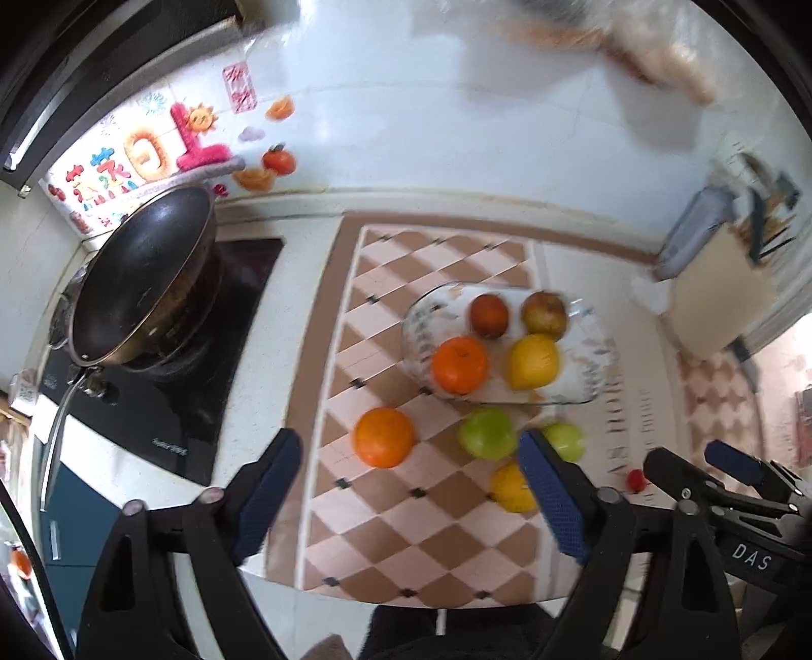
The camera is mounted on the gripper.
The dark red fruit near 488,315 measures 5cm across.
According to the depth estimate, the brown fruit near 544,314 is 34cm from the camera.
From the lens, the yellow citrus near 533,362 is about 31cm away.
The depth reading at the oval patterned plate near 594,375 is 35cm.
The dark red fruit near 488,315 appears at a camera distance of 34cm.
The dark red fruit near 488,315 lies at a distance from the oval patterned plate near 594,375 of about 16cm.
